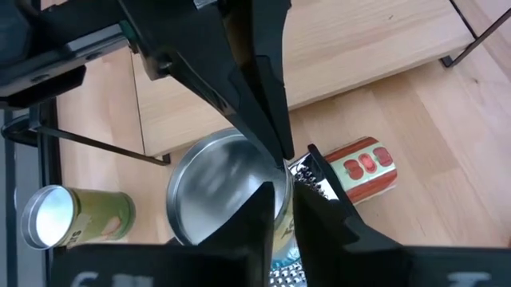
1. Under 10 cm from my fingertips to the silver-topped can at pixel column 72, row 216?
No
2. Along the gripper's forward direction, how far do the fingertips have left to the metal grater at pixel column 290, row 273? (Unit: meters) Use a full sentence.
In the pointing direction, the distance still to close between the jaws and the metal grater at pixel column 290, row 273 is 0.087 m.
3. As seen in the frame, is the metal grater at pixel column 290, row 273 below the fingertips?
Yes.
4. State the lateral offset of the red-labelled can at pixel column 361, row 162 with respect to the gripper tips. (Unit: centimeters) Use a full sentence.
The side offset from the fingertips to the red-labelled can at pixel column 361, row 162 works out to 8.9 cm to the right.
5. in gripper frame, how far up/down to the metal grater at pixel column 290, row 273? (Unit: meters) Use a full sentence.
The TCP, moving up or down in the end effector's frame to center on the metal grater at pixel column 290, row 273, needs to go 0.137 m down.
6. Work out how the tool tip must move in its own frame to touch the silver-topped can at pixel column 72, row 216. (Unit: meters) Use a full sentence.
Using the gripper's own axes, the move from the fingertips to the silver-topped can at pixel column 72, row 216 is 0.207 m to the left, 0.107 m down and 0.131 m forward.
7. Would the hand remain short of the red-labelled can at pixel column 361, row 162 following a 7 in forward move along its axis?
No
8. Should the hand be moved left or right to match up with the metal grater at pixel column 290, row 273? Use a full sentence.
To reach the metal grater at pixel column 290, row 273, the hand has to go right.
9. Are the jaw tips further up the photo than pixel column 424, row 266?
Yes.
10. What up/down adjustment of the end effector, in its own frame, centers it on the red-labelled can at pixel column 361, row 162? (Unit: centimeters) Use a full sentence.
The gripper's vertical error to the red-labelled can at pixel column 361, row 162, expressed in its own frame, is 4.4 cm down.
